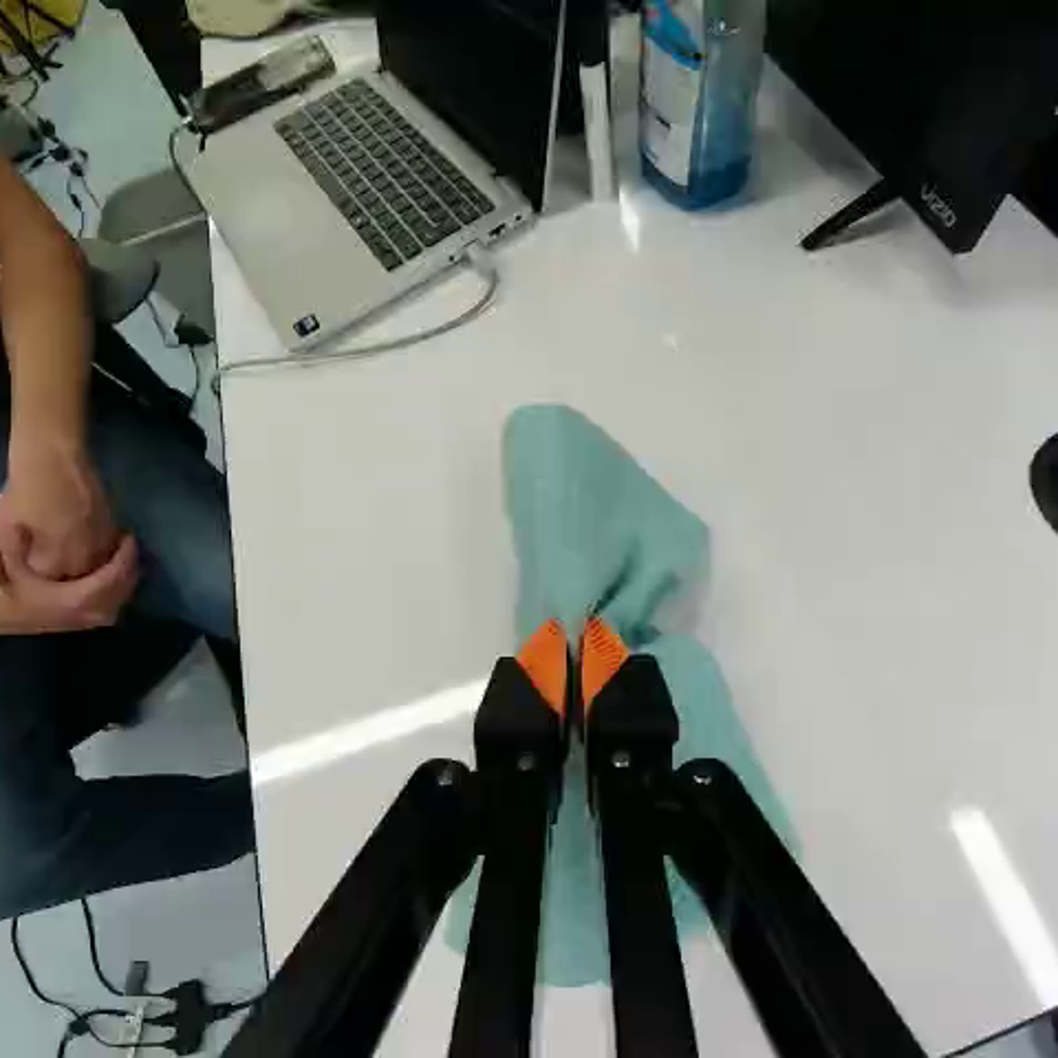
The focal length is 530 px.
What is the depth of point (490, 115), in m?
0.42
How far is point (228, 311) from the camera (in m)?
0.43
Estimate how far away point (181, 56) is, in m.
1.16
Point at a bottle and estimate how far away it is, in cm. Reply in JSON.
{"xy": [697, 106], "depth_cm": 34.1}
